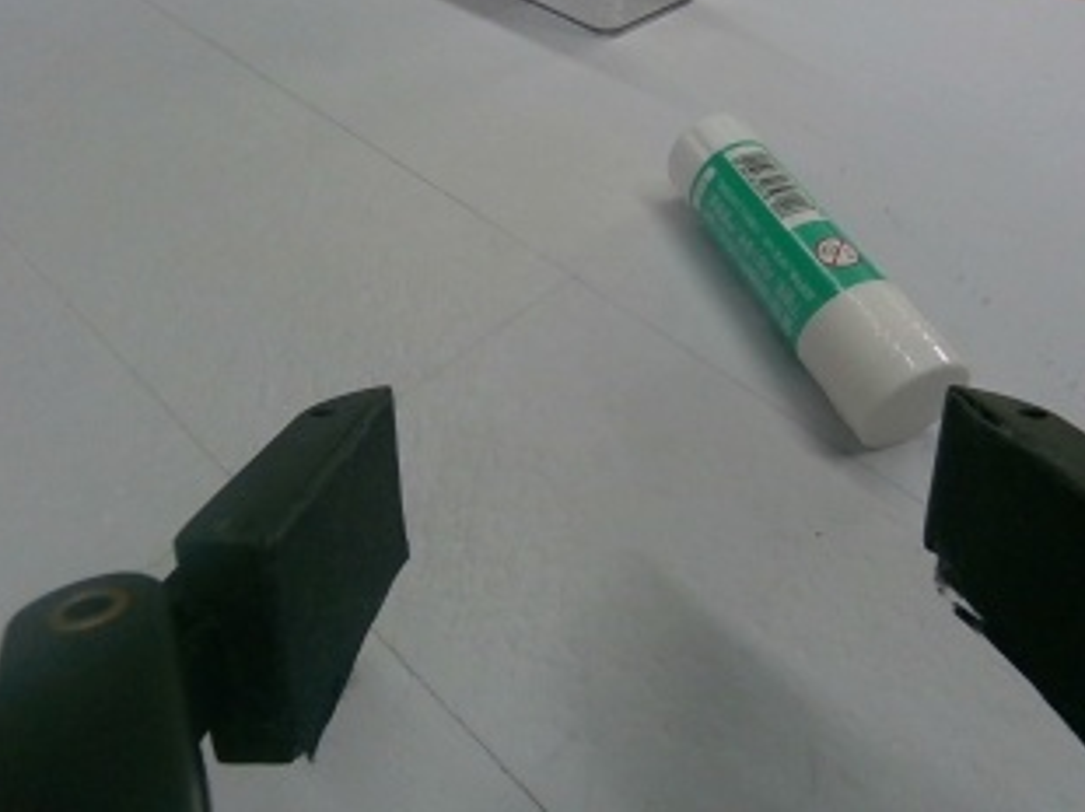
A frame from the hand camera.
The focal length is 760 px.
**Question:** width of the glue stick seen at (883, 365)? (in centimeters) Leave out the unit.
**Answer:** 2.3

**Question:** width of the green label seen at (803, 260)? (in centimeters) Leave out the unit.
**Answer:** 2.2

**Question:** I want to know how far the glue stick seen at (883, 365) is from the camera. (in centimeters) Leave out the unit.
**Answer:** 15.2

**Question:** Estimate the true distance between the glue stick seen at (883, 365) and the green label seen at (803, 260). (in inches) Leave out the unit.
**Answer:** 1.2

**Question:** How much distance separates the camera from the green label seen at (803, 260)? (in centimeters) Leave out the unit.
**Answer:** 16.8

